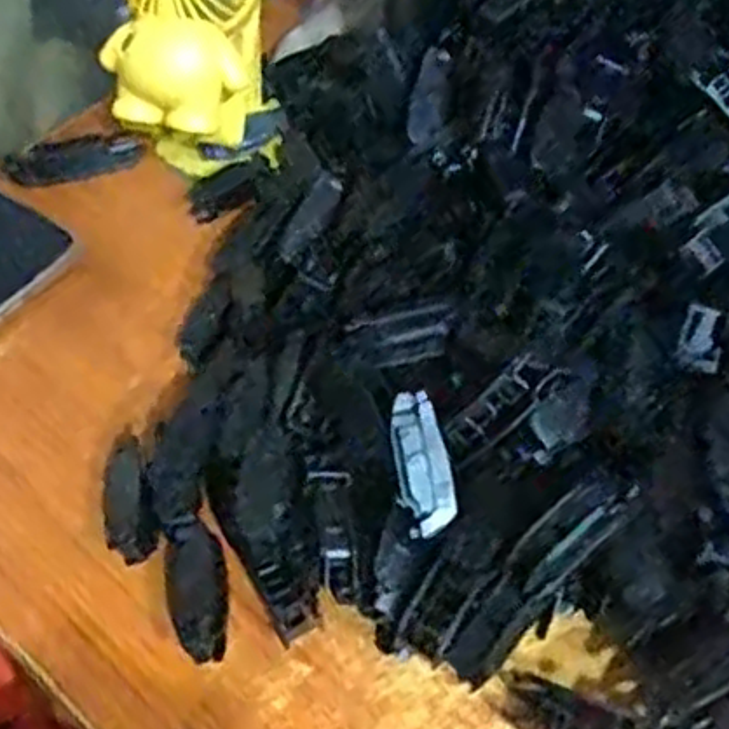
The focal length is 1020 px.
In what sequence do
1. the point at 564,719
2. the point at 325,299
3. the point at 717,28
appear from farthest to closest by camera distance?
the point at 717,28 > the point at 325,299 > the point at 564,719

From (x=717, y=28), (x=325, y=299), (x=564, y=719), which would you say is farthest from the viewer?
(x=717, y=28)

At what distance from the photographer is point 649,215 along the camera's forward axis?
1.339 ft

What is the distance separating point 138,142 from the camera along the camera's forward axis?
0.53 m

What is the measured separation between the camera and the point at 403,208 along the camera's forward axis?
1.429 ft

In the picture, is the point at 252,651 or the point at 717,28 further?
the point at 717,28

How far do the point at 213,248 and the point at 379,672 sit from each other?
22.6 centimetres

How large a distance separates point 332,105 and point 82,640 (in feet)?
0.96

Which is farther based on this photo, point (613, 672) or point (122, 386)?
point (122, 386)

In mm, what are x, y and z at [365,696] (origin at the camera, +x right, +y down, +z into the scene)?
(0, 113, 361)

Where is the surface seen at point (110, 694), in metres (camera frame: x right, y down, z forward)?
(-0.088, 0.114, 0.352)

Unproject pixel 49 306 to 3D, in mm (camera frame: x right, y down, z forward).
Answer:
(-149, -27, 469)

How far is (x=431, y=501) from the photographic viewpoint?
355 mm

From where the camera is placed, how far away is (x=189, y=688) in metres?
0.35

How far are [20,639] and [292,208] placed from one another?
228mm

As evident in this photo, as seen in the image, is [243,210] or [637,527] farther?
[243,210]

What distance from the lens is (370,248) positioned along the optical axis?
1.408 ft

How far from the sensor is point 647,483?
349mm

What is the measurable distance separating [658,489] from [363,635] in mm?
114

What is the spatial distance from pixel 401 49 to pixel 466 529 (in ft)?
0.83

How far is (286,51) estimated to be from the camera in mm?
575

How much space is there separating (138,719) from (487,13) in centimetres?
34.7

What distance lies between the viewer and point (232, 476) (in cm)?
39.2
